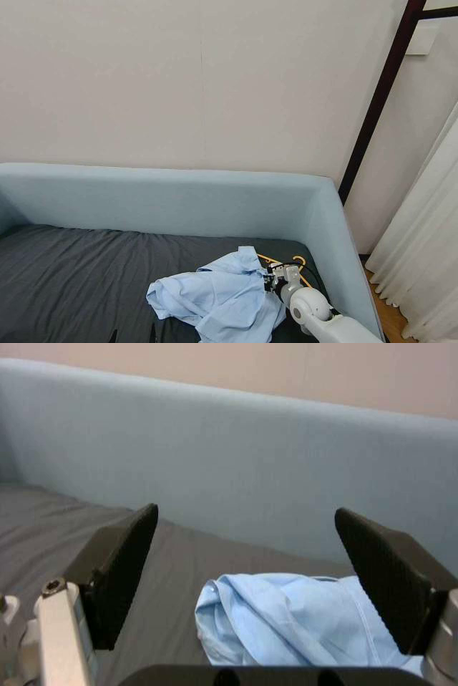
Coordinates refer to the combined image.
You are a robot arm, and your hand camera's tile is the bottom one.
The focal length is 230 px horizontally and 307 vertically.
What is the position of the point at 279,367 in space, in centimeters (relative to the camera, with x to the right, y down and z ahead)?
(18.1, -38.6, 80.9)

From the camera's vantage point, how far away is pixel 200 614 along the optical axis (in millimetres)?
415

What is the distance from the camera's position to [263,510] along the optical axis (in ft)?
2.59

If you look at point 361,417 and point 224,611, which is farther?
point 361,417

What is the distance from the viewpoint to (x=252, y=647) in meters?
0.36

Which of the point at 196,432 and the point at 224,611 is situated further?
the point at 196,432

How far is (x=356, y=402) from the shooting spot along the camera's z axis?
0.79 m

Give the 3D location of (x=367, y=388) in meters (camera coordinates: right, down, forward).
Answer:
(0.465, -0.315, 0.771)

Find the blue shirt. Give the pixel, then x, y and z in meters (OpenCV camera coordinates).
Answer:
(300, 618), at (0.116, 0.123, 0.368)

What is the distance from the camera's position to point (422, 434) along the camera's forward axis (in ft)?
2.17

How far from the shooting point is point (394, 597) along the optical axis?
0.304ft

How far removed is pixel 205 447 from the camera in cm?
78.5

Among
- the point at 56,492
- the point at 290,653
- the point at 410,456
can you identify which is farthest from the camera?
the point at 56,492

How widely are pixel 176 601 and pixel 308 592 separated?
25.8 cm

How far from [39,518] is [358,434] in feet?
3.08

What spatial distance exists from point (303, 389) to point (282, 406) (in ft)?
0.48

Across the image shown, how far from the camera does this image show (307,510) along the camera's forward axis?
0.76 m

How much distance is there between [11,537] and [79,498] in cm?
39.0
